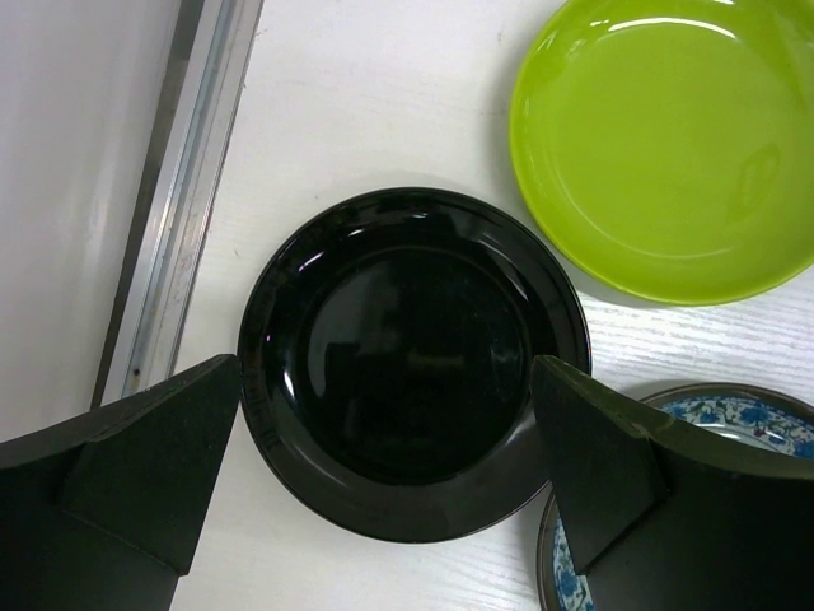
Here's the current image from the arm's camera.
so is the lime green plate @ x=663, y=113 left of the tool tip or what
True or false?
False
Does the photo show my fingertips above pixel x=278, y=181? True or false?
False
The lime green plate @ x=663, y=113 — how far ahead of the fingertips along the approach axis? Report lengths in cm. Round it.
13 cm
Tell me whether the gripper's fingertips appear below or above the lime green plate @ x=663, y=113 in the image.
Below
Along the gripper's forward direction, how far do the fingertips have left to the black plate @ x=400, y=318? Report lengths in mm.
55 mm
